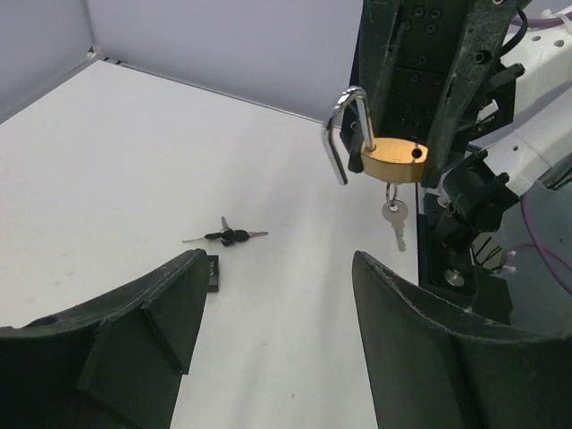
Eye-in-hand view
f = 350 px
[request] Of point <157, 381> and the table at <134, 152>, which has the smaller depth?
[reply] Point <157, 381>
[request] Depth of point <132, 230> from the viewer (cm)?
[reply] Approximately 47.2 centimeters
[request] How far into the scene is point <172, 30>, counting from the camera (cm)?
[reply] Approximately 71.9 centimeters
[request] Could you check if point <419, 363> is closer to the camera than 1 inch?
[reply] No
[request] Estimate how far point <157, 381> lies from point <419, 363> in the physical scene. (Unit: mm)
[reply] Approximately 69 millimeters
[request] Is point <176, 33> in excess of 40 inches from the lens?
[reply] No
